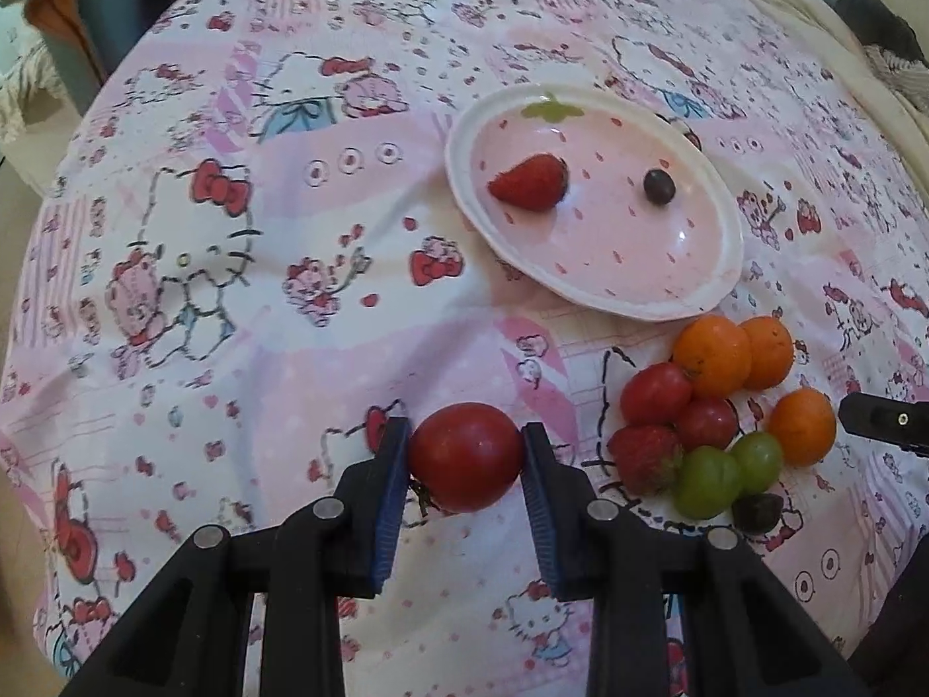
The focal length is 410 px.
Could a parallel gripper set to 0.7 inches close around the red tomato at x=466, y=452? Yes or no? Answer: no
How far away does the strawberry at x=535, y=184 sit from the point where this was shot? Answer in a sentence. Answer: The camera is 9 inches from the strawberry at x=535, y=184.
